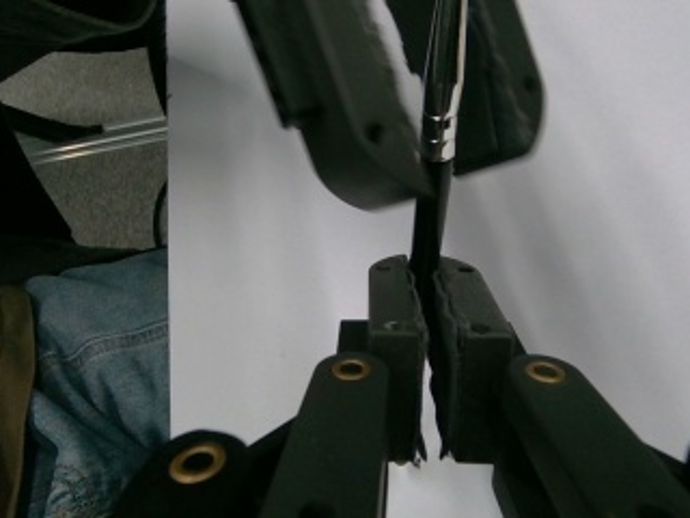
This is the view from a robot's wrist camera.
How far is the spot at pixel (65, 389) from me, looking through this camera, in centimeters? A rough figure will do. Spell it out.
Answer: twenty-eight centimetres
Of the two, the spot at pixel (180, 337) and the spot at pixel (622, 52), which one is farther back?
Answer: the spot at pixel (622, 52)
Which one is closer to the lens, the spot at pixel (117, 378) or the spot at pixel (259, 478), in this image?
Answer: the spot at pixel (259, 478)
